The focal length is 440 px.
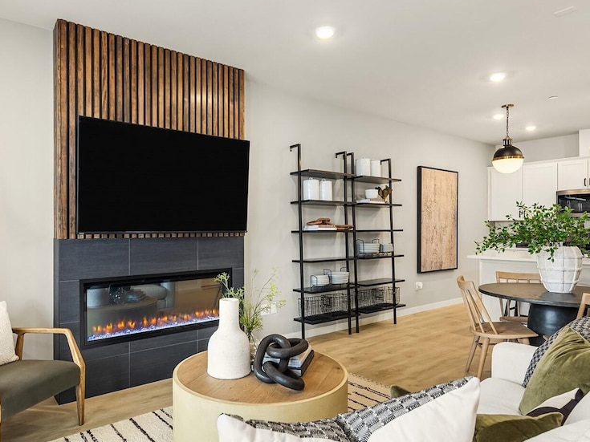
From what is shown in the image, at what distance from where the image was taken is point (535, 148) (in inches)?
304

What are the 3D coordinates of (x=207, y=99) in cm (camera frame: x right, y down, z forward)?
(-80, -111, 398)

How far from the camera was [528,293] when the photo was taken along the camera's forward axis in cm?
356

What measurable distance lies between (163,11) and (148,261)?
1.91m

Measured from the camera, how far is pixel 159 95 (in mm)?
3640

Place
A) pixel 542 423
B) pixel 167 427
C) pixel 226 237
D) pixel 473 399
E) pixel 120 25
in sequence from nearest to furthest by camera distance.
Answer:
pixel 473 399 < pixel 542 423 < pixel 167 427 < pixel 120 25 < pixel 226 237

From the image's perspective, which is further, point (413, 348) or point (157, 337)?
point (413, 348)

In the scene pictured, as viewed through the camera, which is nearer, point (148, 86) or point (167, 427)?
point (167, 427)

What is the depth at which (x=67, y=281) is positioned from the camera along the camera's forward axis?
313cm

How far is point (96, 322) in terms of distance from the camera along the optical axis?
131 inches

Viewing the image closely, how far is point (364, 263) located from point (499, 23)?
3.21 m

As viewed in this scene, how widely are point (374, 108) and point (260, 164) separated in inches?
73.5

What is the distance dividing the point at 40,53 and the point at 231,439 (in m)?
3.49

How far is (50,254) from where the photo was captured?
3.24 metres

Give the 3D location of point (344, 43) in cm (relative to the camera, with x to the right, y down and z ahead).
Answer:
(40, -145, 365)

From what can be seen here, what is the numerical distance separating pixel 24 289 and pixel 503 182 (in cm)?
735

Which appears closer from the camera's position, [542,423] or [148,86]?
[542,423]

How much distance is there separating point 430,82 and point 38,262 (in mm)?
4055

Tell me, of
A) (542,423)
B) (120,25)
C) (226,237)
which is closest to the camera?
(542,423)

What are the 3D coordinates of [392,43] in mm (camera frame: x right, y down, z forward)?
(791, -1451, 3696)

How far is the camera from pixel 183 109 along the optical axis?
12.4ft

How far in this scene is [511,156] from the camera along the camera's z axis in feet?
17.1

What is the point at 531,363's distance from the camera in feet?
7.10
